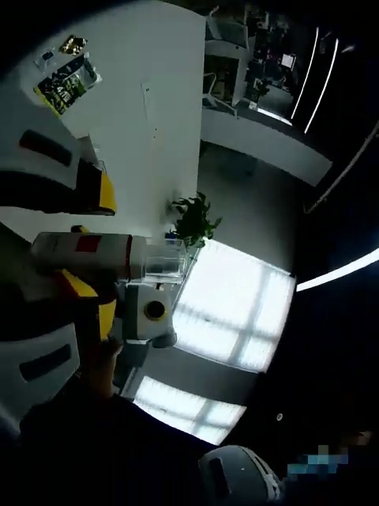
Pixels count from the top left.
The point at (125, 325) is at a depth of 0.18 meters.
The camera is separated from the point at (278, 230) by 2.84 meters.
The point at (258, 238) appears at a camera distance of 2.78 meters.
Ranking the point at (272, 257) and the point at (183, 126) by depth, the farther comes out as the point at (272, 257).
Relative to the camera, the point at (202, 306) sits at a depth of 2.45 meters.
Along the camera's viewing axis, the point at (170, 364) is 2.11 meters out.
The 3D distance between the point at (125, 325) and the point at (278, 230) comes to 3.24 meters.
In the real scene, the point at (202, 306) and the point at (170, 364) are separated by 1.03 meters, point to point.
